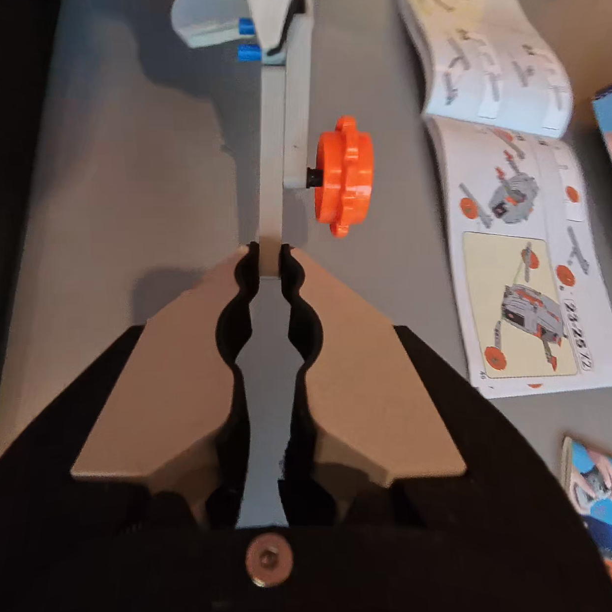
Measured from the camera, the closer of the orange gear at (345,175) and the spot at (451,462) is the spot at (451,462).
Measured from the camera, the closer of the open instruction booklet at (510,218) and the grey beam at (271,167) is the grey beam.
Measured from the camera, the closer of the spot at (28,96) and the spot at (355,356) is the spot at (355,356).
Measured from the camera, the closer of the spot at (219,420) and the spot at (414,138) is the spot at (219,420).
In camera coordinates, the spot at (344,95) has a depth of 25.4 centimetres.
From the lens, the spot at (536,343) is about 25.8 centimetres away.
